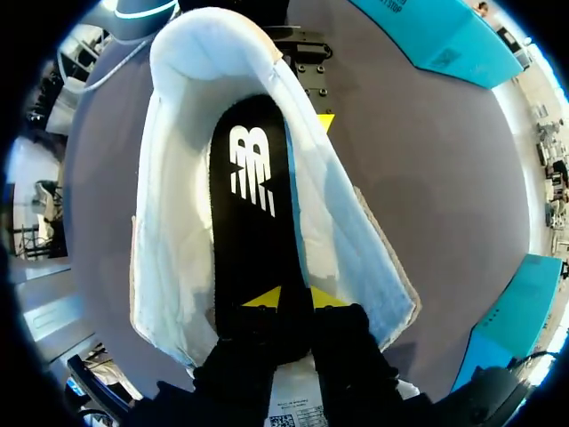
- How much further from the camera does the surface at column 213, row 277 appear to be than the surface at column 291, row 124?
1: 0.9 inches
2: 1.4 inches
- 2
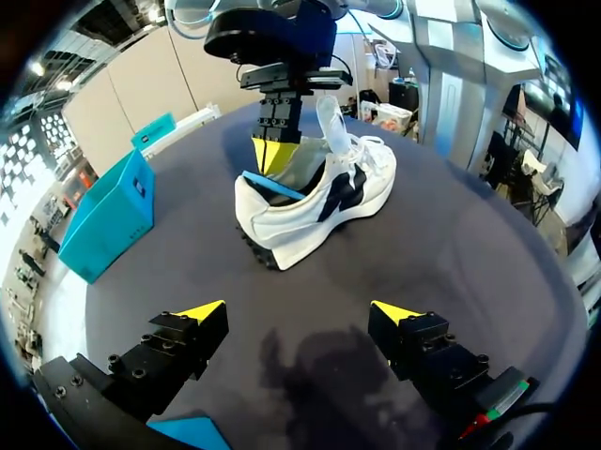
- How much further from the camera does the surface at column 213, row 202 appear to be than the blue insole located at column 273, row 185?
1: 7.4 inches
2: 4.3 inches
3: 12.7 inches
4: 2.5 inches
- 1
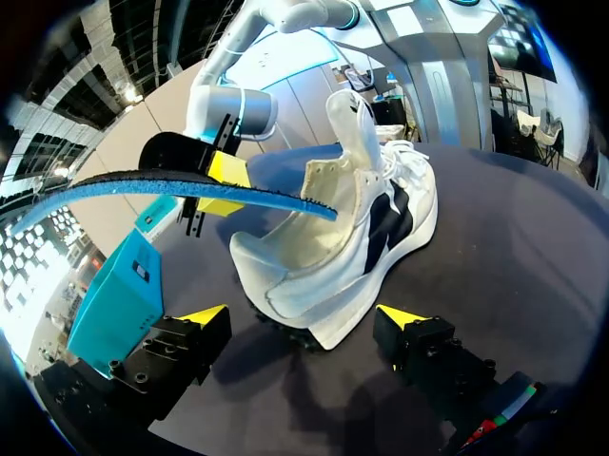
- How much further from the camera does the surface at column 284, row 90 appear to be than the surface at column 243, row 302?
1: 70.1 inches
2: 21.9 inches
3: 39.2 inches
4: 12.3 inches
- 1
